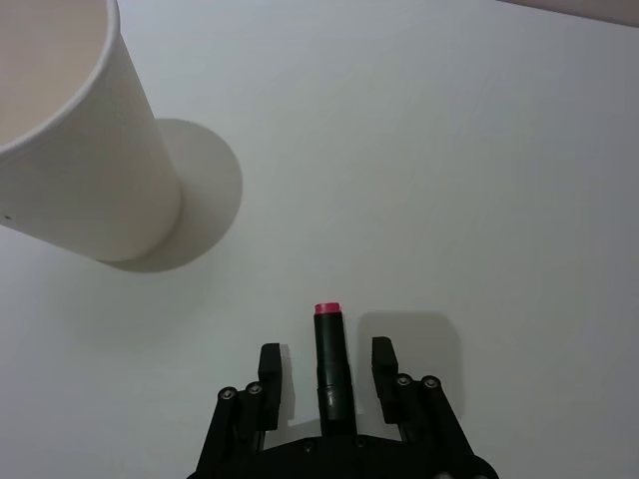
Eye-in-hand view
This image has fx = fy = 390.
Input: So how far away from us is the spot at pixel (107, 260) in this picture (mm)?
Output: roughly 209 millimetres
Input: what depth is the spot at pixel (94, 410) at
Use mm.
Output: roughly 187 millimetres
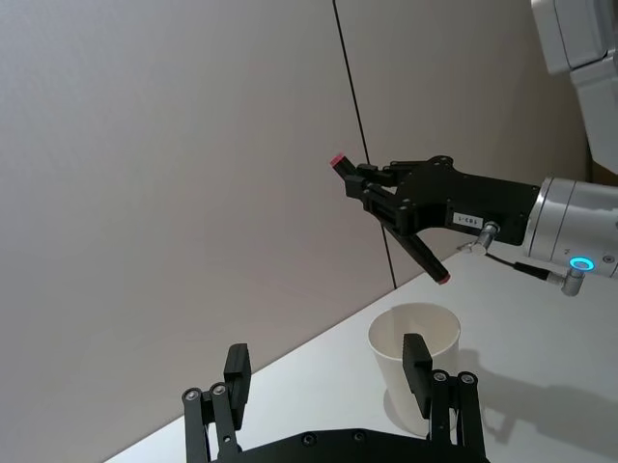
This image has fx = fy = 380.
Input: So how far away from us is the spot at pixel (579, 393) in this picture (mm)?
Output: roughly 381 millimetres
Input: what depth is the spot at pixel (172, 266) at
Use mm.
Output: roughly 460 millimetres
